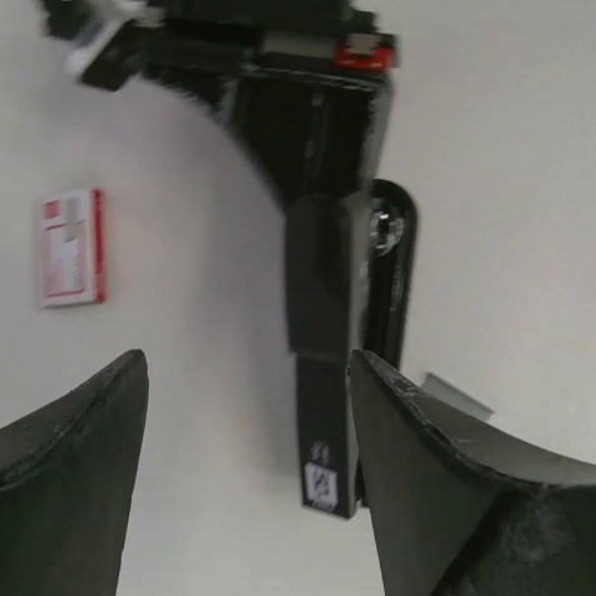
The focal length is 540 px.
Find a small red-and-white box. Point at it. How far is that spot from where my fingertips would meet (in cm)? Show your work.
Where the fingertips would meet: at (247, 365), depth ≈ 14.9 cm
Small red-and-white box: at (70, 210), depth ≈ 31.7 cm
Forward = object depth - fingertip depth = 31.7 - 14.9 = 16.8 cm
Right of the fingertips ≈ -10.8 cm
Down from the fingertips ≈ -7.2 cm
Distance = √(forward² + right² + down²) = √(16.8² + (-10.8)² + (-7.2)²) = 21.2 cm
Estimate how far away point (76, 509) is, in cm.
8.7
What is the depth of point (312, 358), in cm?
20.9
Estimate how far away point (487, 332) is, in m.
0.261
